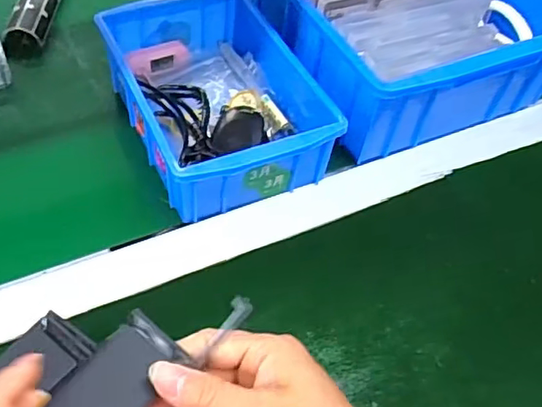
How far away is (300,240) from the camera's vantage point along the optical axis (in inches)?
16.43

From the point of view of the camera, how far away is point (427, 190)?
1.532ft

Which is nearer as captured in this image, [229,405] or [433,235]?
[229,405]

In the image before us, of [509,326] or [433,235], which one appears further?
[433,235]

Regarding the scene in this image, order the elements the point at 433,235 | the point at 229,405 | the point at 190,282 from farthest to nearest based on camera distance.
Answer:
the point at 433,235 > the point at 190,282 > the point at 229,405

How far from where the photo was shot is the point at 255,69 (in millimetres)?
513

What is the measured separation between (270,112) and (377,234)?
13.6 centimetres

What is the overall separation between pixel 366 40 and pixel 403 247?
0.16 m

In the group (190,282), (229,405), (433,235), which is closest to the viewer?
(229,405)

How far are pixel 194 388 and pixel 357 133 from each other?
27.5 centimetres

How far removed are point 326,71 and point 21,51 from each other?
30.9 centimetres

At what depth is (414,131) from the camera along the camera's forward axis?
0.48 m

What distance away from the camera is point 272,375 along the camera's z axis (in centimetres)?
26.2

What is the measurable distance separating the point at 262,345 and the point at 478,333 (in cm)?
18.3

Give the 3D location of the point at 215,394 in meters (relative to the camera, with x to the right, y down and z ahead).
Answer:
(-0.025, 0.087, 0.246)

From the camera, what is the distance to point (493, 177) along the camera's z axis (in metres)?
0.48

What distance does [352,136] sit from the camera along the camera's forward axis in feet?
1.55

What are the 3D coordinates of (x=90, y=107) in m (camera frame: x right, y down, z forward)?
(-0.165, -0.084, 0.514)

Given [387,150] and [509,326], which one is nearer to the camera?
[509,326]

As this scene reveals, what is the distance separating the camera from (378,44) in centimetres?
46.0

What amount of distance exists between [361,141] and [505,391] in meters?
0.21

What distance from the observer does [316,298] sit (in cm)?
39.4

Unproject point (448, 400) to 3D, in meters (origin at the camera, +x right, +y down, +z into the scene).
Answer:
(0.110, 0.124, 0.354)
